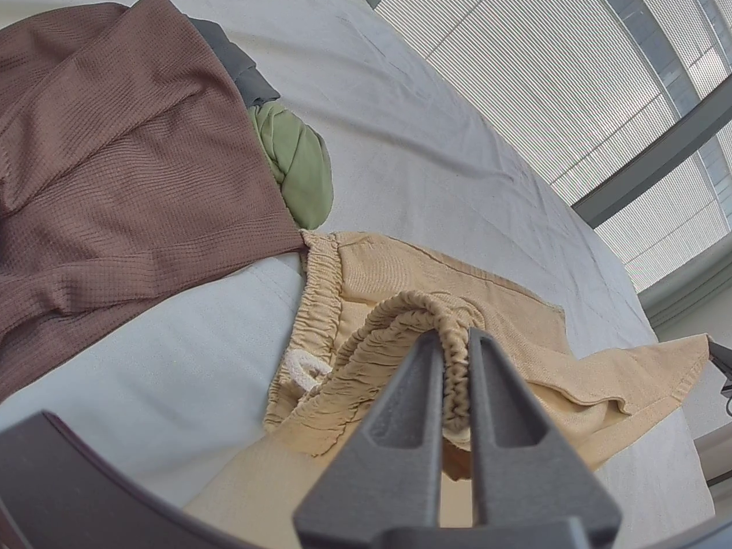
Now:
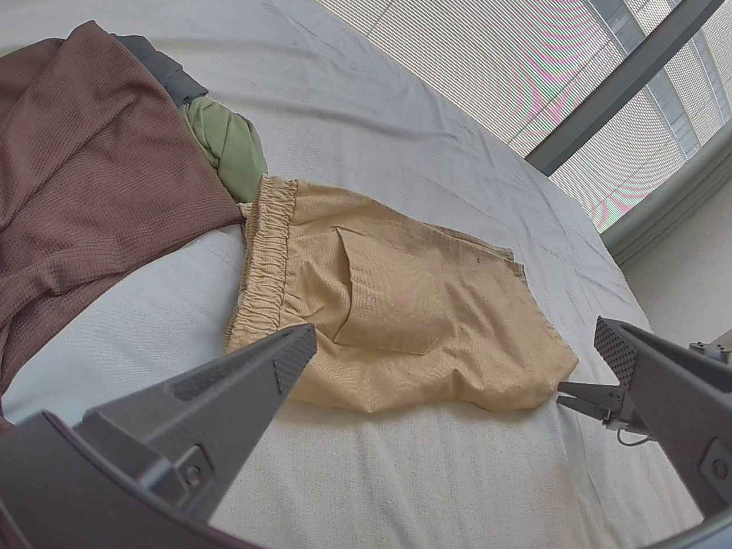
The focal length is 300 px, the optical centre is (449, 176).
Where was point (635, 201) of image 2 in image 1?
[673, 265]
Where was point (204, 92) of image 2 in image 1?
[276, 96]
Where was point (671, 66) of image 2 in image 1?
[723, 129]
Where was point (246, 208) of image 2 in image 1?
[309, 235]
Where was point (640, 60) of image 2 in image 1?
[695, 123]
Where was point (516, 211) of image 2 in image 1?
[565, 264]
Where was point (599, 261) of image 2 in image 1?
[637, 325]
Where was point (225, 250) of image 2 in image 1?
[281, 285]
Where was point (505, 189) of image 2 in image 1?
[556, 239]
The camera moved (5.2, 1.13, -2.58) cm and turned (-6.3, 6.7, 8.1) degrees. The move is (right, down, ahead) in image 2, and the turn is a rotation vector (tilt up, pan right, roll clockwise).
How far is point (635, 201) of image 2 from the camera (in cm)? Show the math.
Same point in image 1: (673, 265)
Lens distortion: too large to triangulate
Depth by eye ≈ 171.6 cm
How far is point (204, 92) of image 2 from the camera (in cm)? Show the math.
Same point in image 1: (276, 96)
Lens distortion: too large to triangulate
Depth by eye ≈ 26.2 cm
